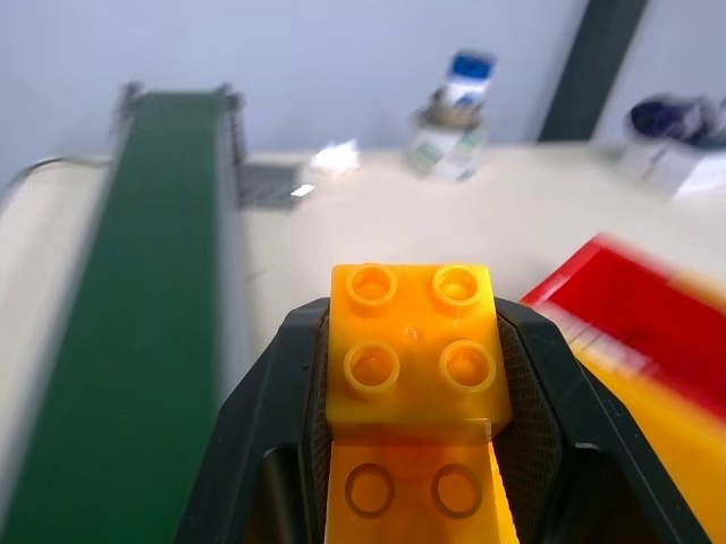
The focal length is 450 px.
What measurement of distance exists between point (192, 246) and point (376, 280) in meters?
0.22

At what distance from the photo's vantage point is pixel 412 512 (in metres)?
0.08

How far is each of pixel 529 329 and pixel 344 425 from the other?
0.119 ft

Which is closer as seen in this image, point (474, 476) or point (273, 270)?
point (474, 476)

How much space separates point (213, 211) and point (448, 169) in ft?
1.05

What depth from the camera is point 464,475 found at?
0.08 meters

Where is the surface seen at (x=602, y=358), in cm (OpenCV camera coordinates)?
(12.2, 4.3, 22.7)

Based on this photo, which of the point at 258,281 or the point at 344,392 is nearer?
the point at 344,392

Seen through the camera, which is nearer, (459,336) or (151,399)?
(459,336)

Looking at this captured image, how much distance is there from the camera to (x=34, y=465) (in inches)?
6.51

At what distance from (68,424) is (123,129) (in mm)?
323

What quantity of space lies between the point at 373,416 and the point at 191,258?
22.1cm

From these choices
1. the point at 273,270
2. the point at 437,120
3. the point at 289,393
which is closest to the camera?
the point at 289,393

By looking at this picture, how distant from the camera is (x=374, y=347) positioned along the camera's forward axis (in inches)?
3.12

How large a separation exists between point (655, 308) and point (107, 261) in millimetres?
354

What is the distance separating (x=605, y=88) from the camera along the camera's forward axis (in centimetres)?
89.8

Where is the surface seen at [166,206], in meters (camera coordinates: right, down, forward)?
(-0.137, -0.047, 0.312)

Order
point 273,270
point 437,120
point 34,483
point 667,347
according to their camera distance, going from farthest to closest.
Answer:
point 437,120
point 273,270
point 667,347
point 34,483

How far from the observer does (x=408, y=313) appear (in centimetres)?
8.5

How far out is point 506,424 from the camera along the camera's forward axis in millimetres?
77

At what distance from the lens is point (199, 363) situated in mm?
208

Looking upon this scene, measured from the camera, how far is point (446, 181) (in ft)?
1.79

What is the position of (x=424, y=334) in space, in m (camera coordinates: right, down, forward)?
(0.011, 0.011, 0.083)
